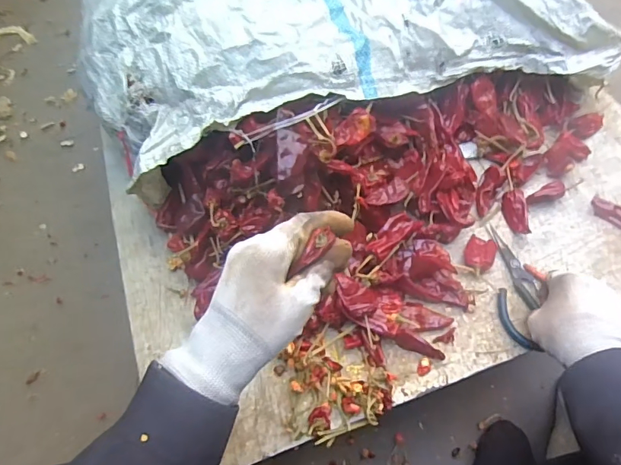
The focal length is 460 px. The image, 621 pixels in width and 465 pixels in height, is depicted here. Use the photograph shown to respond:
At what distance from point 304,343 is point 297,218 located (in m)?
0.24

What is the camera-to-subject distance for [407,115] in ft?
2.01

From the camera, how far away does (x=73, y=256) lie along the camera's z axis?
97.5 centimetres

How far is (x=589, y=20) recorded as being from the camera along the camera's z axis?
0.58 meters

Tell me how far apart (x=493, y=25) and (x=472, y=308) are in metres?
0.37

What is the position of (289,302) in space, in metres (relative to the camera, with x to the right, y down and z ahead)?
(-0.014, 0.048, 0.314)

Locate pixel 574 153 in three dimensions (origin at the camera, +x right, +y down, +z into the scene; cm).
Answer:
(37.3, -11.1, 63.5)

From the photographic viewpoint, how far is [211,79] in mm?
525

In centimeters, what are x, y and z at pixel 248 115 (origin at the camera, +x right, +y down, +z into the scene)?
(-7.0, -13.1, 51.5)

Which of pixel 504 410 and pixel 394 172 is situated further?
pixel 504 410

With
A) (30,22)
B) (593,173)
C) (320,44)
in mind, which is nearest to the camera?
(320,44)

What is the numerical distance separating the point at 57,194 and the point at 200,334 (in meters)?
0.88

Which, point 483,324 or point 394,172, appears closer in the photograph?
point 483,324

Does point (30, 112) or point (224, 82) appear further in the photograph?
point (30, 112)

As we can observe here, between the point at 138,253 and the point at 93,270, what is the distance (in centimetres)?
41.4

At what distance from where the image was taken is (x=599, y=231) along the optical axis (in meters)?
0.59

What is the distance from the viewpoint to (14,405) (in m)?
0.84

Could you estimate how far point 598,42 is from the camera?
1.956 feet

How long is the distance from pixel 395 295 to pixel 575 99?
0.42 metres

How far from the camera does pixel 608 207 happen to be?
0.58 metres

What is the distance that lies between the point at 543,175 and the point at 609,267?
157mm

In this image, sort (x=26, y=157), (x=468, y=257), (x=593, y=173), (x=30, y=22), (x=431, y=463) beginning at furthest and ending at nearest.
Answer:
1. (x=30, y=22)
2. (x=26, y=157)
3. (x=431, y=463)
4. (x=593, y=173)
5. (x=468, y=257)

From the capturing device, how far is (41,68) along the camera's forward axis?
4.085ft
